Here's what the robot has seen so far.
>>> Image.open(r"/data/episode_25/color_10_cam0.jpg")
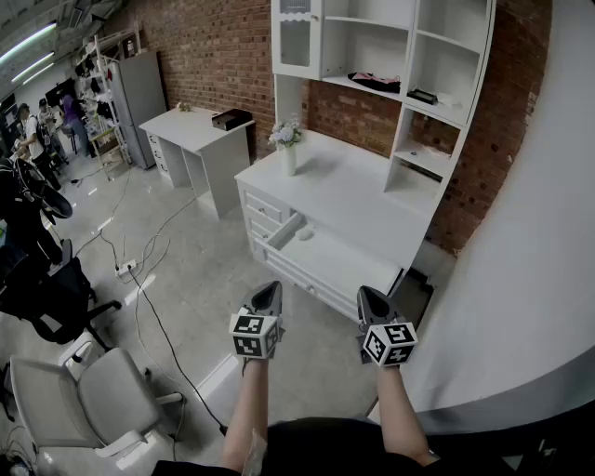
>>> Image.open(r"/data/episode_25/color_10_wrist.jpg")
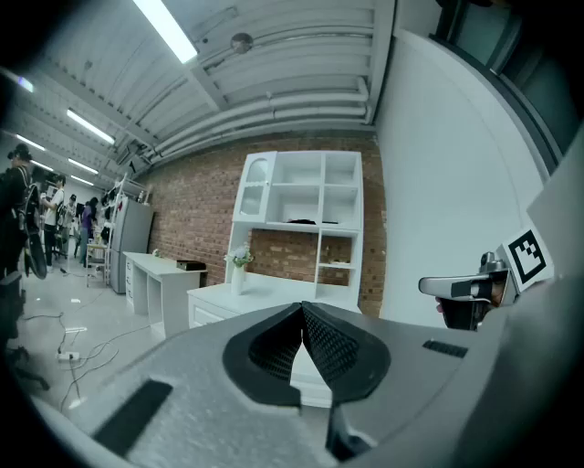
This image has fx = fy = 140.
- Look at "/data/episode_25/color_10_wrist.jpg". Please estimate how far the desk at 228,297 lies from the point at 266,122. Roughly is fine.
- 1.8m
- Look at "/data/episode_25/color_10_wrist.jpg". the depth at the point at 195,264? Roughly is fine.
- 1.2m
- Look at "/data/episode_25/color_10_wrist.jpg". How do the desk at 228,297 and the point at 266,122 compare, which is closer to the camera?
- The desk at 228,297
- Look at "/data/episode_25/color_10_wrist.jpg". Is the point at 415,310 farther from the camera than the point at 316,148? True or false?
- False
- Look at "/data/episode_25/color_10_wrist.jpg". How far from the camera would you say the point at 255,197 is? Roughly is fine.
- 1.0m
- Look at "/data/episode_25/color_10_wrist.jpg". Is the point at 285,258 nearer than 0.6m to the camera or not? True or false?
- False
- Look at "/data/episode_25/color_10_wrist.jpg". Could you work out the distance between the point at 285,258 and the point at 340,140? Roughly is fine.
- 1.4m
